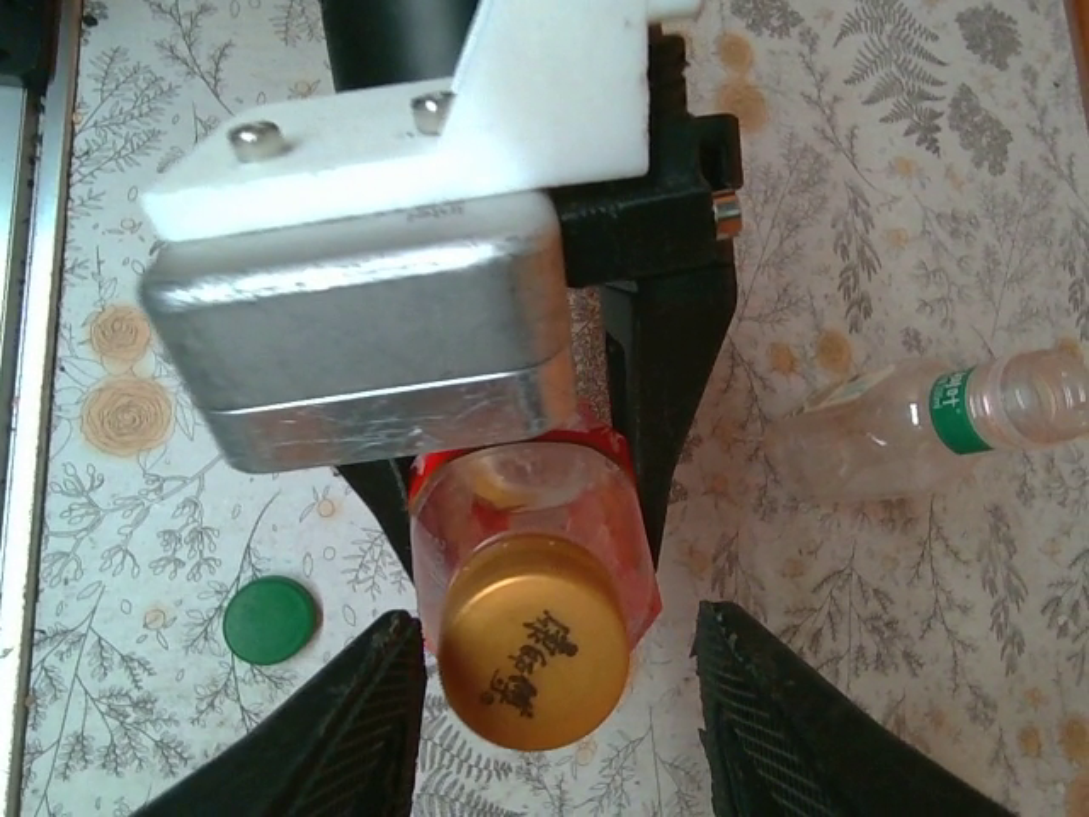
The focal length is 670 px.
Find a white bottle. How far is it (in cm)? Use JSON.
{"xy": [906, 429], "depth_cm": 30.5}
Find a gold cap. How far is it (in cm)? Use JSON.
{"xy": [535, 654], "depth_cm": 9.6}
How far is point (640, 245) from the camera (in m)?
0.07
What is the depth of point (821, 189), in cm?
44.7
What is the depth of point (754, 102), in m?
0.45
